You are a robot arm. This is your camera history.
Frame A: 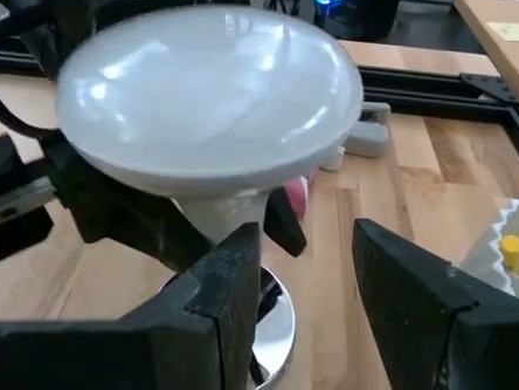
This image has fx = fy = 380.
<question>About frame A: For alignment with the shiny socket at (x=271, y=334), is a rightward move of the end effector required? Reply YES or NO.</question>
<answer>NO</answer>
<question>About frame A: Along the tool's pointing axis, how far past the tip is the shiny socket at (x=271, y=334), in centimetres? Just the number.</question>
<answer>9.9</answer>
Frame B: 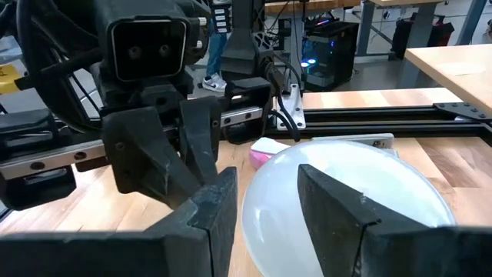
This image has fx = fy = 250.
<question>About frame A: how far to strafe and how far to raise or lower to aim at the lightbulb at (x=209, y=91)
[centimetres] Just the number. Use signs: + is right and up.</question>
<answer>-2.8, 4.1</answer>
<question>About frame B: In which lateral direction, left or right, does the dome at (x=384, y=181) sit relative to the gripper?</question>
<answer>right</answer>
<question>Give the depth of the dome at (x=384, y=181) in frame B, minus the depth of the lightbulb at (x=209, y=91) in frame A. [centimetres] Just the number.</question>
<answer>2.1</answer>
